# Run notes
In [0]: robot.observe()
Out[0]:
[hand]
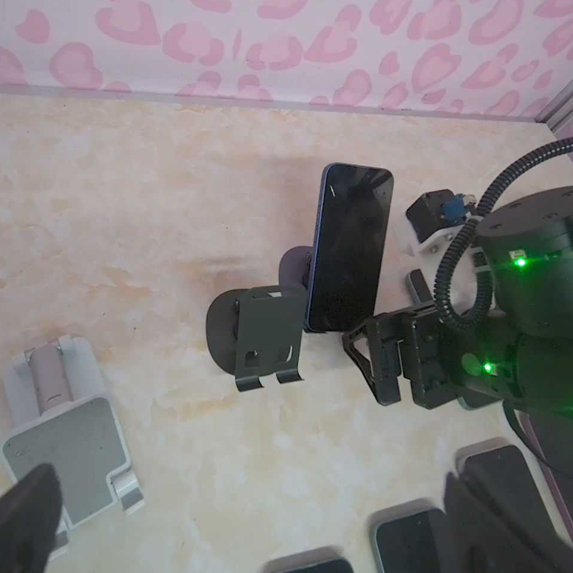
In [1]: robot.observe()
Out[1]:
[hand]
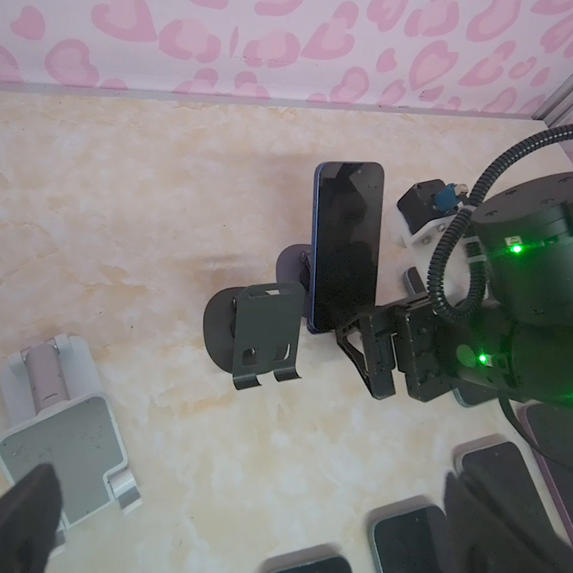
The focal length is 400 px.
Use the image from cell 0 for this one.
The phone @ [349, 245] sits 0.297 meters from the gripper's fingertips.
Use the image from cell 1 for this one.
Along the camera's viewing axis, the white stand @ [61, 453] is 0.247 meters out.
